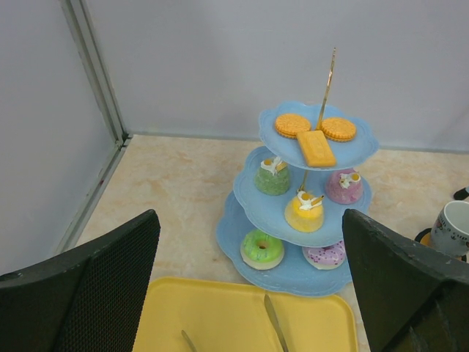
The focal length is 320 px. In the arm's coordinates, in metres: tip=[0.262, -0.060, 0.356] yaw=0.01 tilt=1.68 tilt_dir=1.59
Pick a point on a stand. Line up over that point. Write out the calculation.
Stand: pixel (234, 229)
Going straight down, the gripper lands: below the image
Gap right in the image ≈ -0.023 m
Gap up in the image ≈ 0.237 m
Image right, in the arm's axes = (cos(yaw), sin(yaw)) = (cos(0.01), sin(0.01)) = (1.000, 0.010)
Image up, in the arm's axes = (-sin(yaw), cos(yaw)) = (-0.010, 1.000)
Move = gap right × image right + gap up × image up = -0.023 × (1.000, 0.010) + 0.237 × (-0.010, 1.000) = (-0.025, 0.237) m
New position = tip + move = (0.262, -0.060) + (-0.025, 0.237) = (0.237, 0.177) m
Length of the move = √((-0.025)² + 0.237²) = 0.238 m
Lined up before the move (within 0.02 m)? 0.238 ≥ 0.02, so no
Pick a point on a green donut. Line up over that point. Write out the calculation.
Green donut: pixel (261, 249)
Going straight down, the gripper lands: below the image
Gap right in the image ≈ 0.024 m
Gap up in the image ≈ 0.183 m
Image right, in the arm's axes = (cos(yaw), sin(yaw)) = (cos(0.01), sin(0.01)) = (1.000, 0.010)
Image up, in the arm's axes = (-sin(yaw), cos(yaw)) = (-0.010, 1.000)
Move = gap right × image right + gap up × image up = 0.024 × (1.000, 0.010) + 0.183 × (-0.010, 1.000) = (0.022, 0.183) m
New position = tip + move = (0.262, -0.060) + (0.022, 0.183) = (0.284, 0.123) m
Length of the move = √(0.022² + 0.183²) = 0.184 m
Lined up before the move (within 0.02 m)? 0.184 ≥ 0.02, so no
